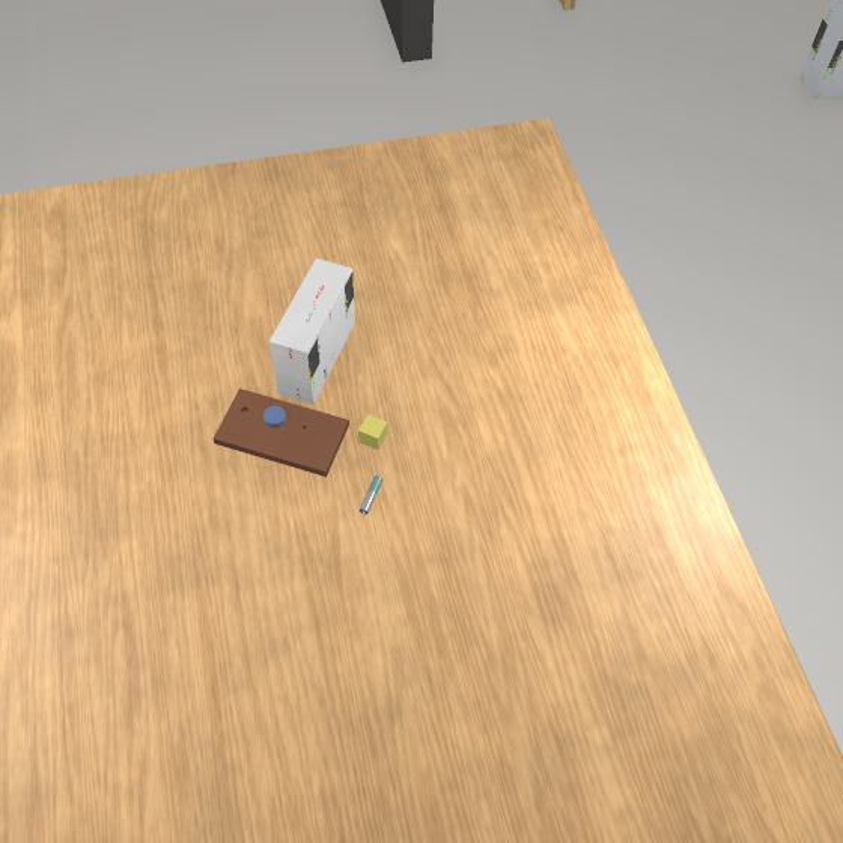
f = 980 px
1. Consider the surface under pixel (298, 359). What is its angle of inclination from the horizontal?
approximately 89°
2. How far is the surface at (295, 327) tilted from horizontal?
approximately 0°
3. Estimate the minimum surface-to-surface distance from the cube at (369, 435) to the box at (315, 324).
approximately 6.9 centimeters
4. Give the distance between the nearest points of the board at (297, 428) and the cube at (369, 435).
approximately 1.8 centimeters
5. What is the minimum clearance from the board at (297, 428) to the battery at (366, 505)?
approximately 5.0 centimeters
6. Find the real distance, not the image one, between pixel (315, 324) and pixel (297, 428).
approximately 11.9 centimeters
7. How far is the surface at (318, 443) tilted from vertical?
approximately 90°
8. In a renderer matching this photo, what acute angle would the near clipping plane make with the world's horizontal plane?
approximately 33°
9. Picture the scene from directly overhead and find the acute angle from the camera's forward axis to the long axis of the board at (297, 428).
approximately 74°
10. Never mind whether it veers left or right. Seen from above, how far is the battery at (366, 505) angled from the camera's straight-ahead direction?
approximately 18°
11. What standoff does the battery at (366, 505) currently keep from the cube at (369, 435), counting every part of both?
approximately 3.8 centimeters
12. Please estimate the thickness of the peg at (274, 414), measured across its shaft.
approximately 2.4 centimeters
